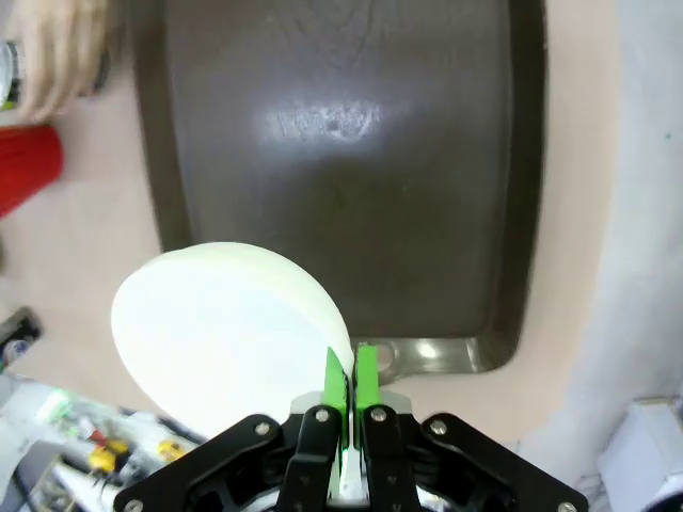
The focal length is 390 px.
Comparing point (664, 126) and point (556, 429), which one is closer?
point (664, 126)

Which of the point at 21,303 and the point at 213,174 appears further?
the point at 21,303

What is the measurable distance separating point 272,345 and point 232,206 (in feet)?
0.547

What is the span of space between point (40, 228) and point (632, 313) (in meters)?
1.756

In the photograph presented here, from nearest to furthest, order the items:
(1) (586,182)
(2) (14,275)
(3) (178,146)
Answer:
(1) (586,182) < (3) (178,146) < (2) (14,275)

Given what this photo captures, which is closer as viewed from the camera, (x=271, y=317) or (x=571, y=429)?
(x=271, y=317)

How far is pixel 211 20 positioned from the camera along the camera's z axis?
0.762ft

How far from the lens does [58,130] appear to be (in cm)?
28.6

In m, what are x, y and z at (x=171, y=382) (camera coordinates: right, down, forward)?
(-0.086, 0.058, 0.170)

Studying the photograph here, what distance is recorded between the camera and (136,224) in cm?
31.7

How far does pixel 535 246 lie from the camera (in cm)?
25.0

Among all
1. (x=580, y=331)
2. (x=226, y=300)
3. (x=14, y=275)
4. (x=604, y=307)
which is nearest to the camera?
(x=226, y=300)

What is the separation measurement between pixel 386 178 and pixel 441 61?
0.092 m

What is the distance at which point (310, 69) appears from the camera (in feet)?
0.795

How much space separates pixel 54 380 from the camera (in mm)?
458

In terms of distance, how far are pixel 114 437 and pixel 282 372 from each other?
86.5 centimetres

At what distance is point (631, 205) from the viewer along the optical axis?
1074 mm

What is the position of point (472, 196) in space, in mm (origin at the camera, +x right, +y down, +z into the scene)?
(90, -49, 267)

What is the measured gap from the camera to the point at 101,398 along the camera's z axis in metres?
0.448

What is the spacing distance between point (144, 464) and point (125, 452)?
0.058m

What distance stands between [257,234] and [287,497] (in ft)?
0.820

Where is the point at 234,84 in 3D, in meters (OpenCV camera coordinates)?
(-0.082, -0.130, 0.252)

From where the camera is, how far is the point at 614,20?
19.1 centimetres
